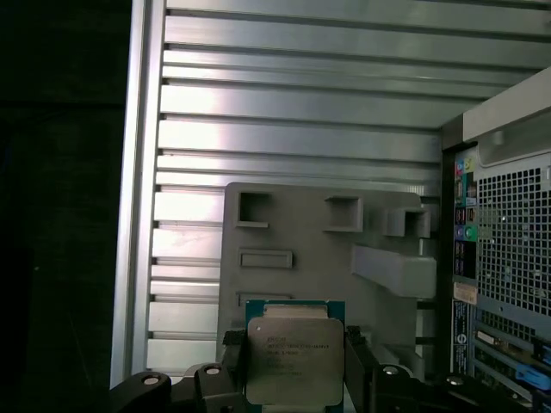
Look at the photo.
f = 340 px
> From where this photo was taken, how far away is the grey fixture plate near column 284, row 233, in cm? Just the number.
37.2
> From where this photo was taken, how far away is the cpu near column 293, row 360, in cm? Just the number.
14.9
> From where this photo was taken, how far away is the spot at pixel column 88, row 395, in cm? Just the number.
115.9
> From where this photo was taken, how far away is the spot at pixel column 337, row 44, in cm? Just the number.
39.1
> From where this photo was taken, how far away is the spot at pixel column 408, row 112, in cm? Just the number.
39.2
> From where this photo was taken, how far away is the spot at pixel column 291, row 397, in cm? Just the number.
14.9
